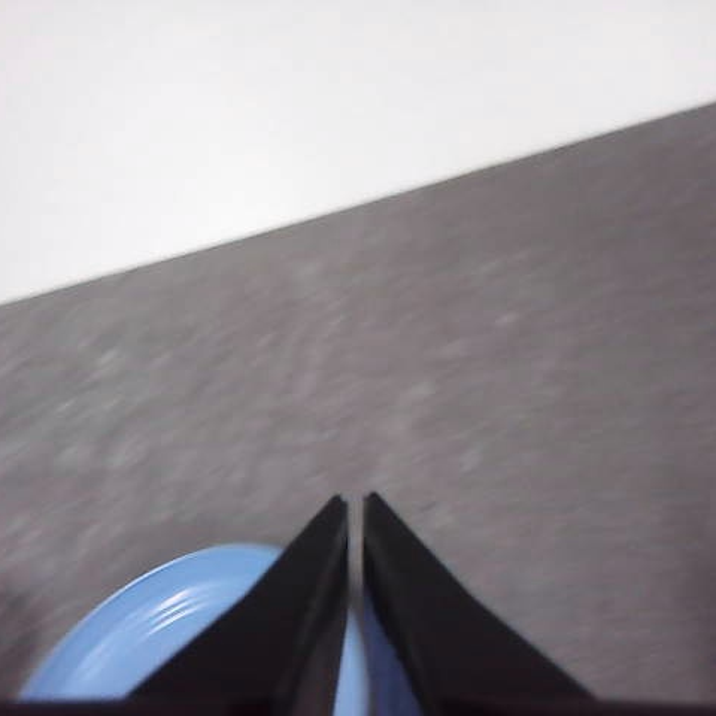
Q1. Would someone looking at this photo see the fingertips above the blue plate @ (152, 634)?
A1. yes

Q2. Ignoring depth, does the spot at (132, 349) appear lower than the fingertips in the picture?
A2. no

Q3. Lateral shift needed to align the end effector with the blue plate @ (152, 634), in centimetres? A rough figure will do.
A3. left by 11

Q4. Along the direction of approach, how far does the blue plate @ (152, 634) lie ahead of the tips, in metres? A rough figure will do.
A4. 0.19

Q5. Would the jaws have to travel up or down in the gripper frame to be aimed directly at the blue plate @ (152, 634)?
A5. down

